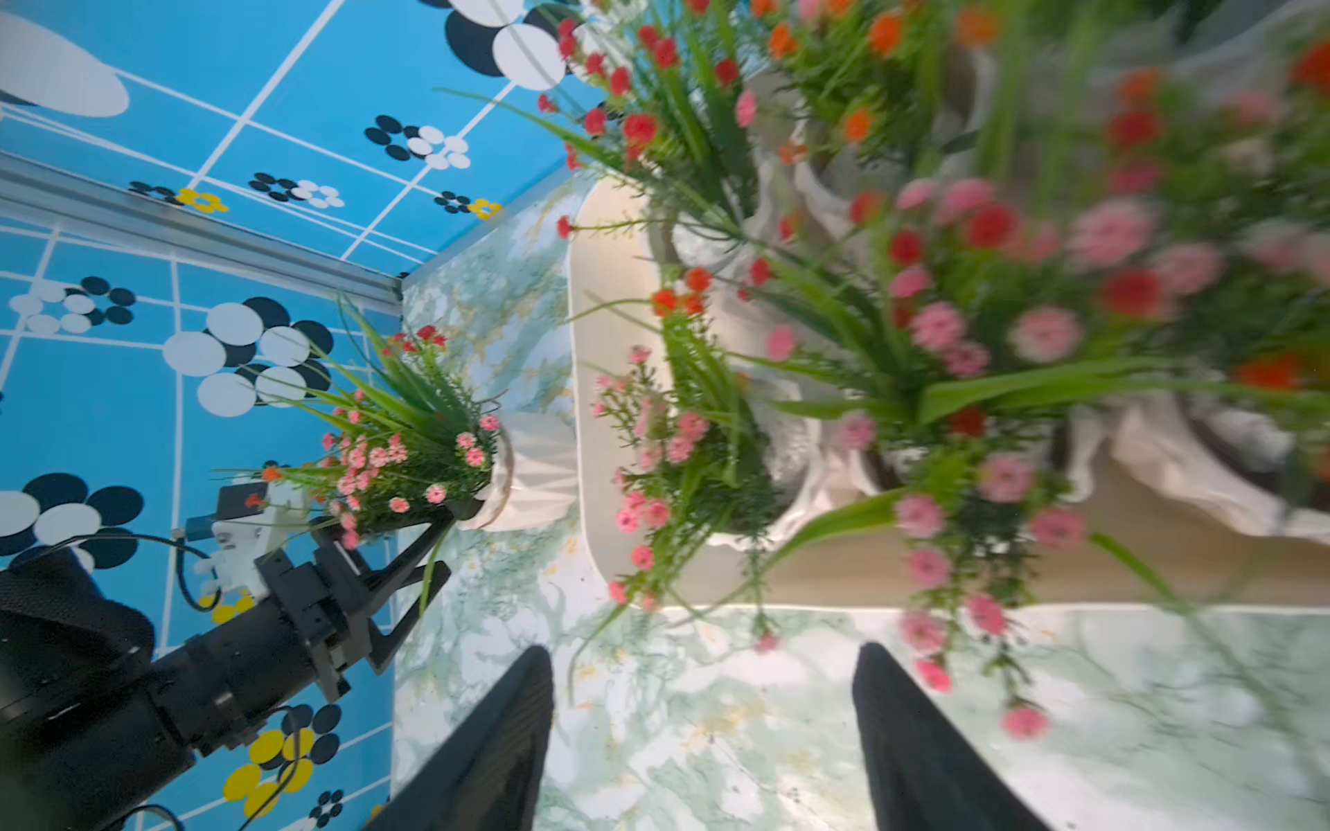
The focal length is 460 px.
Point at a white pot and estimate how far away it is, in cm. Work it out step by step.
Location: (528, 494)
Endpoints: (509, 530), (555, 417)
Size in pixels = √((555 - 509)² + (530 - 417)²) = 122 px
True size ≈ 9.4 cm
Distance = focal length · true size / size in pixels = 460 · 9.4 / 122 = 35.4 cm
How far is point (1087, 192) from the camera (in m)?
0.108
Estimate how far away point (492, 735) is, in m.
0.073
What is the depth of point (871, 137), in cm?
14.9
